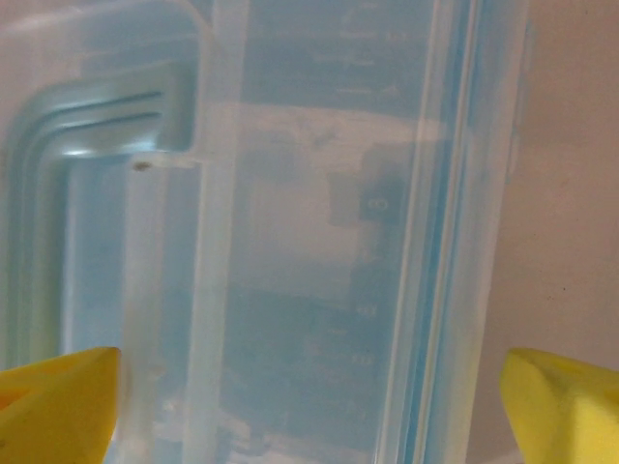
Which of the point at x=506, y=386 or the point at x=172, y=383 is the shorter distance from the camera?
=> the point at x=506, y=386
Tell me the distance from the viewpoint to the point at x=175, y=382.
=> 0.221 m
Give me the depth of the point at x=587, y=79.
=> 0.168 m
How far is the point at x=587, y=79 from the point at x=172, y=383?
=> 0.263 m
